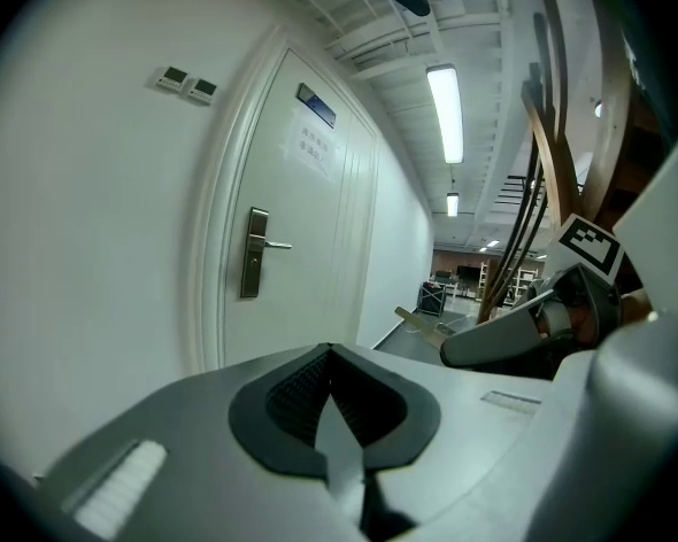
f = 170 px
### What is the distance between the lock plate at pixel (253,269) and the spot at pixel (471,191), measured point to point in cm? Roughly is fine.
381 cm

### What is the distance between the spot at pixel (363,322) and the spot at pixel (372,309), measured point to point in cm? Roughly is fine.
18 cm

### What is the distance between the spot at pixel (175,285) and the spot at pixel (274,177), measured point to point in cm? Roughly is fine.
50 cm

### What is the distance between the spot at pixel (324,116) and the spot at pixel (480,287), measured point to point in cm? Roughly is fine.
509 cm

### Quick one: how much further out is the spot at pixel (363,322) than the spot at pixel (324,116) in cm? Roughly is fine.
76 cm

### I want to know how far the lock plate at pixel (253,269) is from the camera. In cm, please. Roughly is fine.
58 cm

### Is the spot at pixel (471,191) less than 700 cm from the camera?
yes

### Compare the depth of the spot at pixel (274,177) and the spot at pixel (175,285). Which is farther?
the spot at pixel (274,177)

